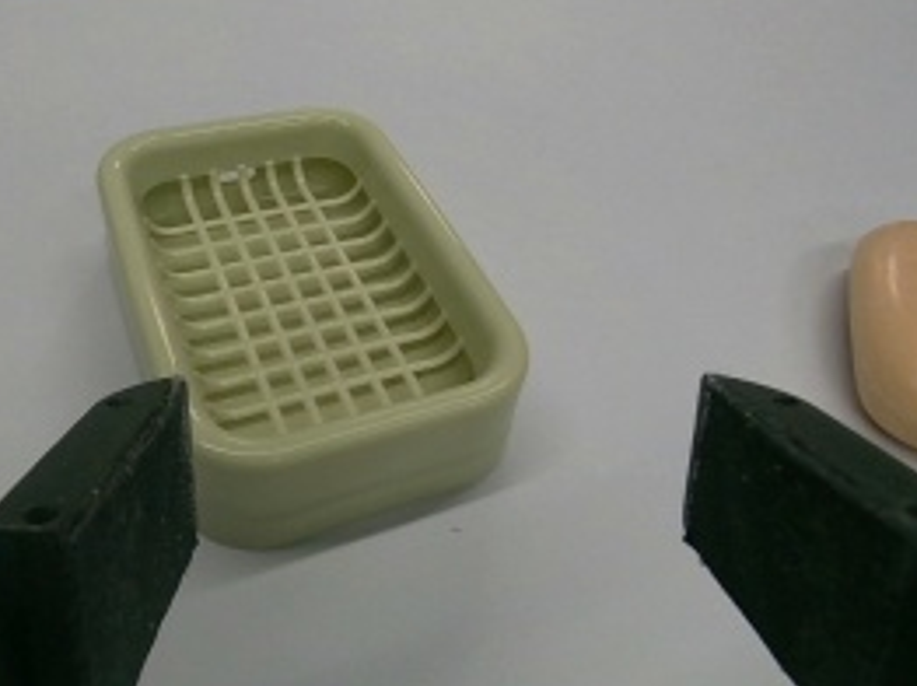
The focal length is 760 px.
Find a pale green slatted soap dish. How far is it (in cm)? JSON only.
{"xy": [306, 288], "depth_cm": 20.8}
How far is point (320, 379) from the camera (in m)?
0.18
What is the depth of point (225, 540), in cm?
17.0
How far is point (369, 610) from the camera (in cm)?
16.5
